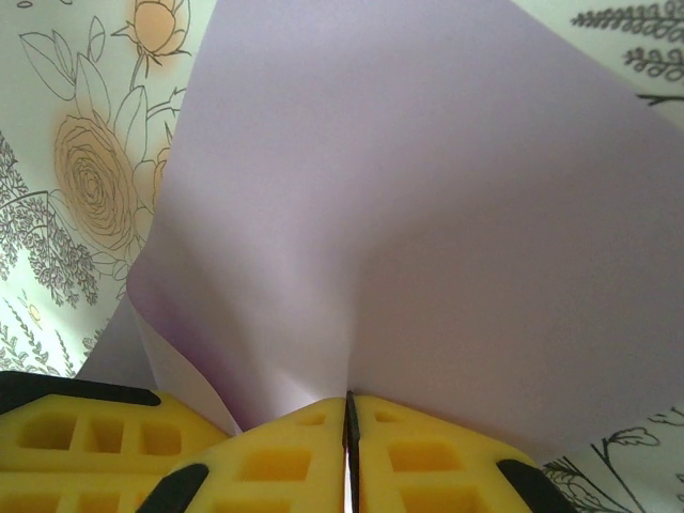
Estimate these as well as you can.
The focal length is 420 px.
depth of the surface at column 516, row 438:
73 mm.
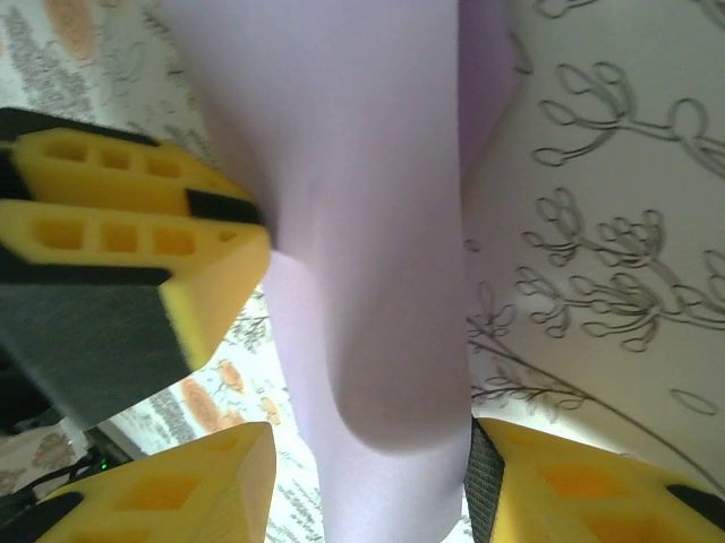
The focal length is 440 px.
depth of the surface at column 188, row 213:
127 mm.
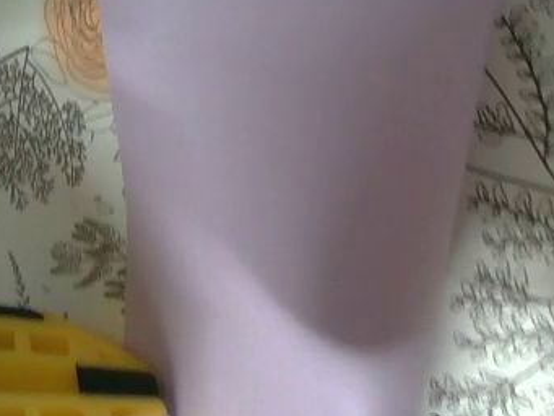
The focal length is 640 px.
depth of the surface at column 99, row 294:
179 mm.
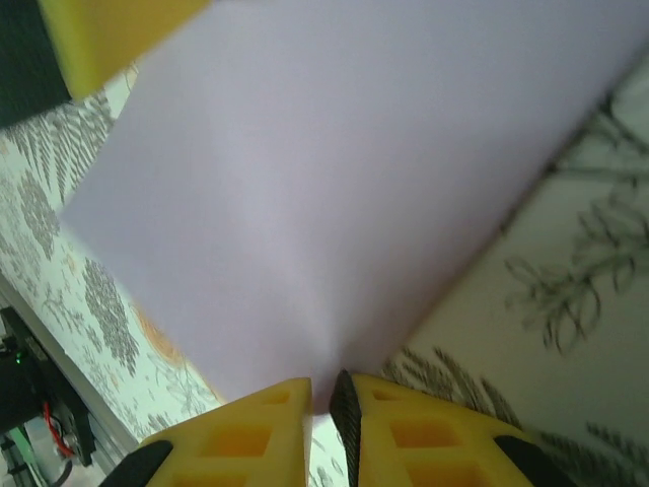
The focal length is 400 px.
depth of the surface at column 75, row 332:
261 mm.
